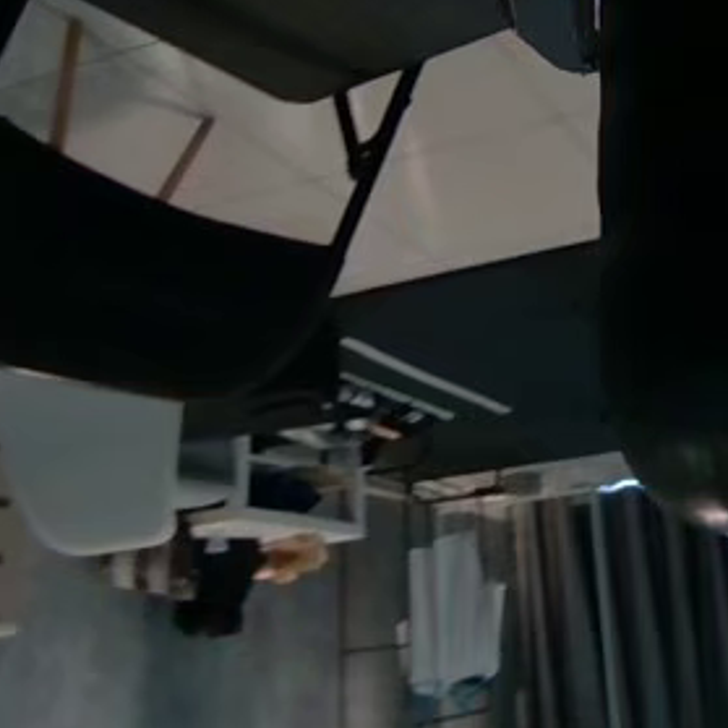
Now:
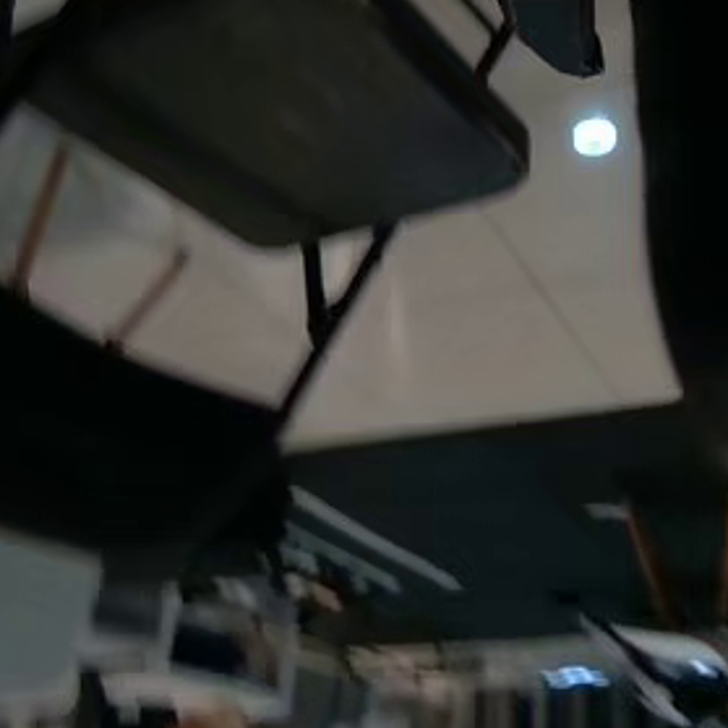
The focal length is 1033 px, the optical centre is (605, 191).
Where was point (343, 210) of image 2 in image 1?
[367, 55]
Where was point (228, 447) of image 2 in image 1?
[288, 288]
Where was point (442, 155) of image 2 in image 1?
out of view
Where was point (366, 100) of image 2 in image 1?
out of view
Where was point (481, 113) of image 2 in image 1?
out of view
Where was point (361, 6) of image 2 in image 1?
out of view
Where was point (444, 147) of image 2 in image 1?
out of view
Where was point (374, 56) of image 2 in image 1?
out of view
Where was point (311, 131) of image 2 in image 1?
out of view
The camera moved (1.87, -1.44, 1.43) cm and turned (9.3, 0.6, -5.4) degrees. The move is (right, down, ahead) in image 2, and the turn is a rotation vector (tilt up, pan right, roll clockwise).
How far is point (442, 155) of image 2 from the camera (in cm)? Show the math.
Match in image 1: out of view, so can't triangulate
Depth by eye ≈ 93.4 cm
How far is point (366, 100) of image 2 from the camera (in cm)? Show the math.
Match in image 1: out of view, so can't triangulate
Depth by eye ≈ 87.3 cm
